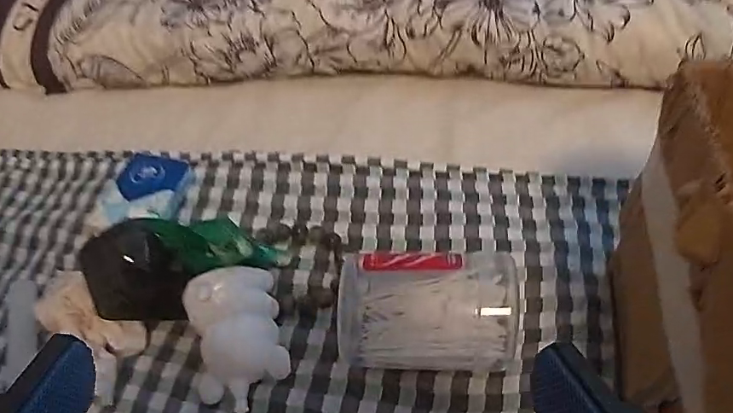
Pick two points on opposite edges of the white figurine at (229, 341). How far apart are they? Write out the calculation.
Real span: about 4.1 cm
Edge pixels: (201, 346), (278, 334)
Span in pixels = sqrt((278 - 201)^2 + (346 - 334)^2) = 78 px
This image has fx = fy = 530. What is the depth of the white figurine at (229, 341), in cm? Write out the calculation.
Distance from the camera = focal length * real span / span in pixels = 530 * 4.1 / 78 = 27.9 cm
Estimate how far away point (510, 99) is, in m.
0.42
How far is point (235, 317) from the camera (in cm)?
26.7
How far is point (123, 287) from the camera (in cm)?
28.2
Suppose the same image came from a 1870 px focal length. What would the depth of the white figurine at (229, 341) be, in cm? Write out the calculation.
Distance from the camera = focal length * real span / span in pixels = 1870 * 4.1 / 78 = 98.3 cm
